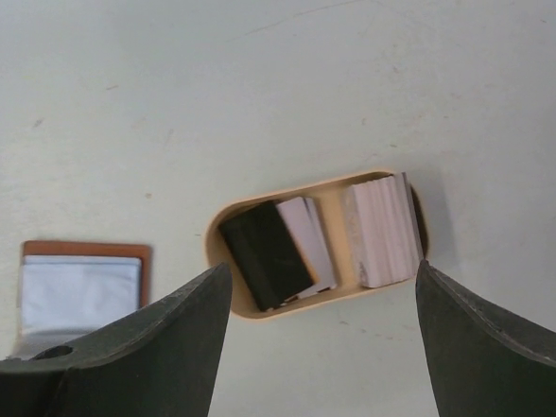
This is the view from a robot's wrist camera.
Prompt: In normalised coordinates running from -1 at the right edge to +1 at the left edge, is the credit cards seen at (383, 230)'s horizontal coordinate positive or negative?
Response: negative

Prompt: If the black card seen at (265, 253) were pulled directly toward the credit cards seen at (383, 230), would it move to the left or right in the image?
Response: right

